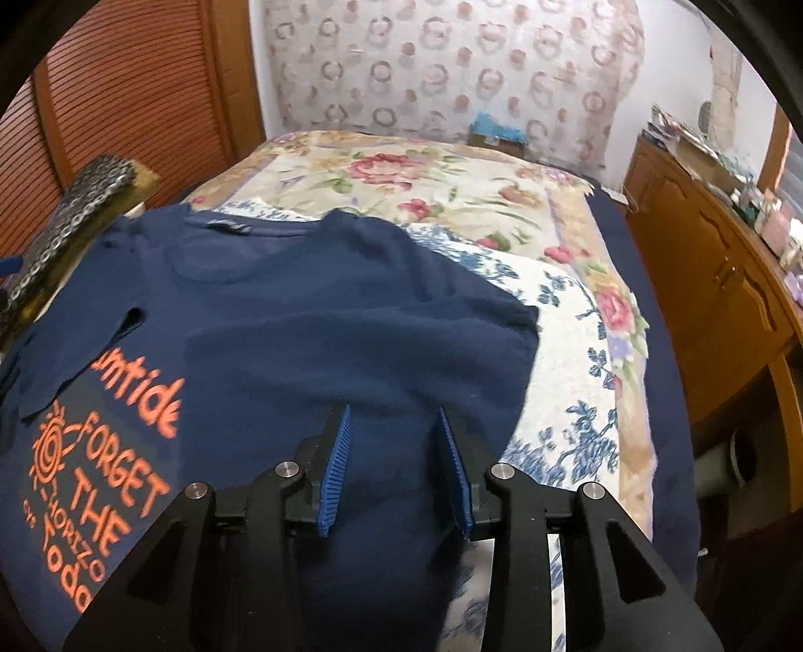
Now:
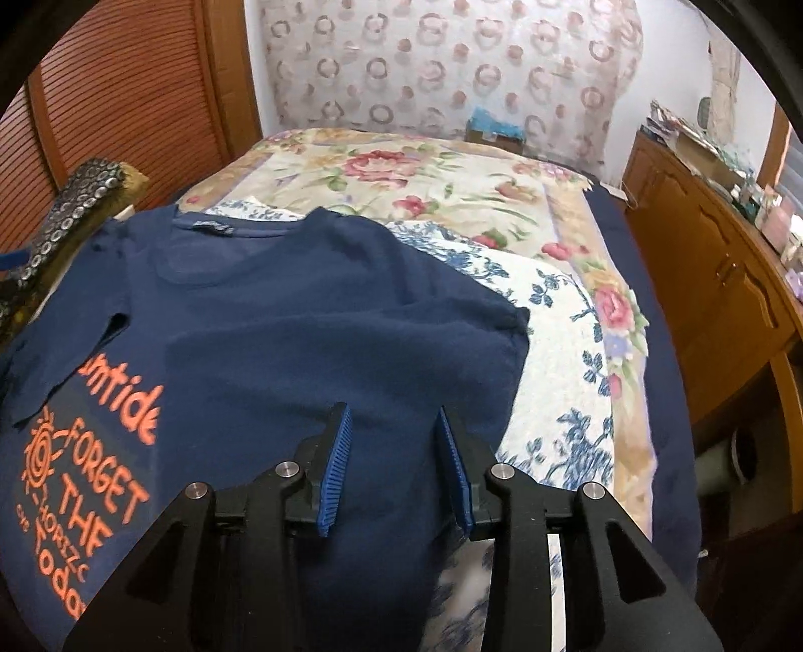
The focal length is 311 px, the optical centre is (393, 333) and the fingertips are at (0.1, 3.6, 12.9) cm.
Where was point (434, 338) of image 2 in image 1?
[449, 332]
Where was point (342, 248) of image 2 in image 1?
[360, 248]
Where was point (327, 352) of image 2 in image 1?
[348, 347]
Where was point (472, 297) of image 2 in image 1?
[484, 296]
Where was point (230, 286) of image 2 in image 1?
[247, 284]
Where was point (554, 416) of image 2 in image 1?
[563, 407]
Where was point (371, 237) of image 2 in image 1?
[389, 238]
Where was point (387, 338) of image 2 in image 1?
[404, 333]
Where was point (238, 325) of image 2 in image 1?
[259, 321]
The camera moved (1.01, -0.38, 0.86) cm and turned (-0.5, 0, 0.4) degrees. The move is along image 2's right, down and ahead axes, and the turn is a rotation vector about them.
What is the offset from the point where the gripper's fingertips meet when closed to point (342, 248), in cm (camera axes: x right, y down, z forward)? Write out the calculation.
In image 1: (360, 248)
Lens distortion: too large to triangulate
Estimated depth ≈ 19.3 cm
Right of the camera ≈ -3.3 cm
Down from the camera ≈ -5.4 cm
Offset = (right, down, depth) - fingertips = (-3.3, -5.4, 19.3) - (0.1, 3.6, 12.9) = (-3.4, -9.0, 6.4) cm
Between the fingers? no
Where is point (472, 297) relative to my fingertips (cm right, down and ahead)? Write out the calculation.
In image 1: (484, 296)
Lens distortion: too large to triangulate
Estimated depth ≈ 16.3 cm
Right of the camera ≈ 4.3 cm
Down from the camera ≈ -1.9 cm
Offset = (right, down, depth) - fingertips = (4.3, -1.9, 16.3) - (0.1, 3.6, 12.9) = (4.2, -5.5, 3.4) cm
Between the fingers? no
